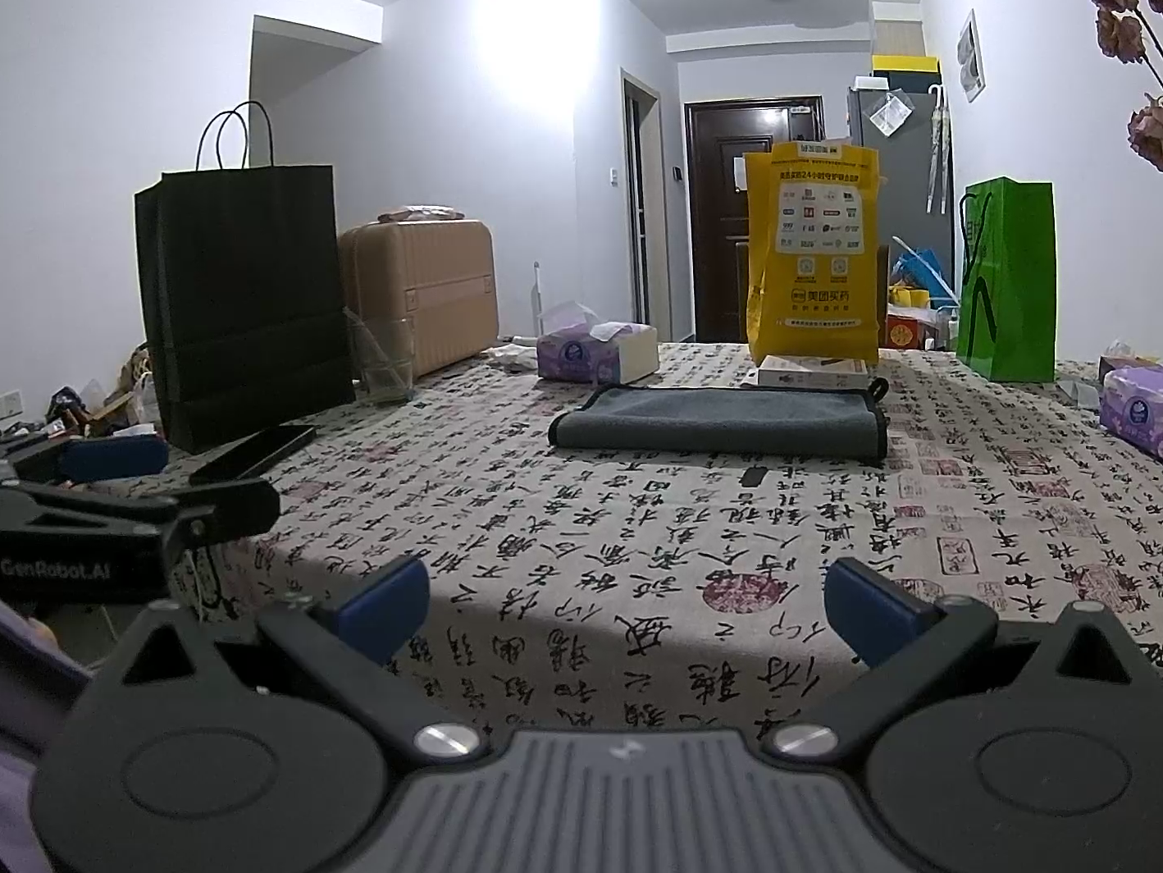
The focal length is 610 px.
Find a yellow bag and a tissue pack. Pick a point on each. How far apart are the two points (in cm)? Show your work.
Yellow bag: at (812, 298), depth ≈ 78.5 cm
Tissue pack: at (607, 354), depth ≈ 75.9 cm
Gap across the image ≈ 28.5 cm
Depth gap = 78.5 - 75.9 = 2.6 cm
Distance = √(gap across the image² + depth gap²) = √(28.5² + 2.6²) = 28.6 cm
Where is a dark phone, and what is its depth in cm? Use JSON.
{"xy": [265, 450], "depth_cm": 54.5}
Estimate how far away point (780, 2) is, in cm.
361.5
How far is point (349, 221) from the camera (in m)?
3.546
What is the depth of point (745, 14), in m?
3.861
